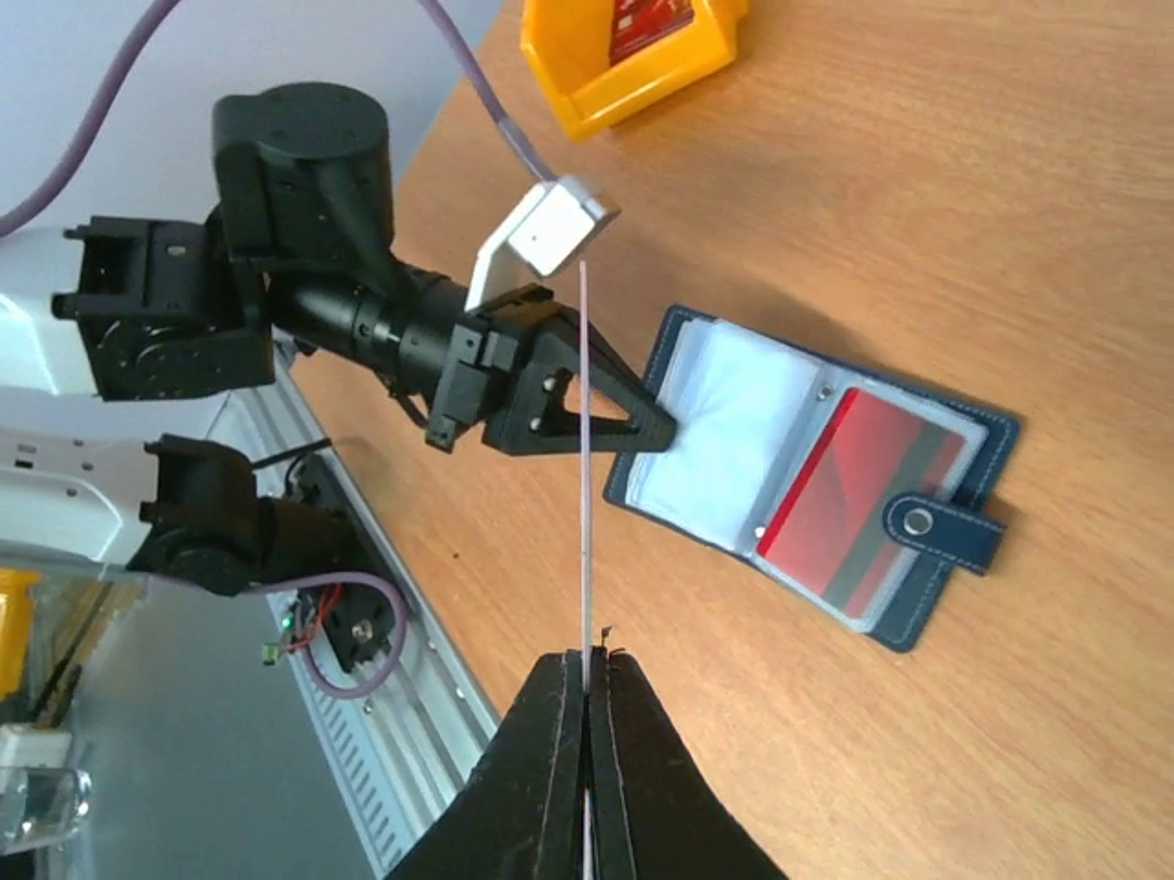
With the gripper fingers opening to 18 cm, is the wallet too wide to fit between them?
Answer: No.
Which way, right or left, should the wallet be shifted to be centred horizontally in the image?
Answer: Left.
